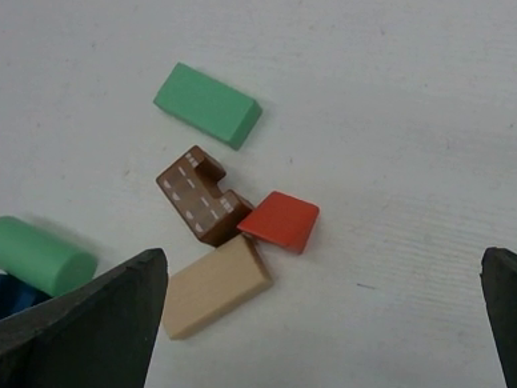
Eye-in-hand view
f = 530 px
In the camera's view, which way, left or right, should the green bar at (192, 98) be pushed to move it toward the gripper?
Right
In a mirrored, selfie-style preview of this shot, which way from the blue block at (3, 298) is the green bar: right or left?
Left
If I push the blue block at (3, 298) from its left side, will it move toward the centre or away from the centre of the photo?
Toward the centre
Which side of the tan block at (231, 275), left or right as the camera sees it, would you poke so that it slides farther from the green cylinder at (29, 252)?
Left
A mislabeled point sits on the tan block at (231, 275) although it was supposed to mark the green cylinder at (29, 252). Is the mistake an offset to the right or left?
Right
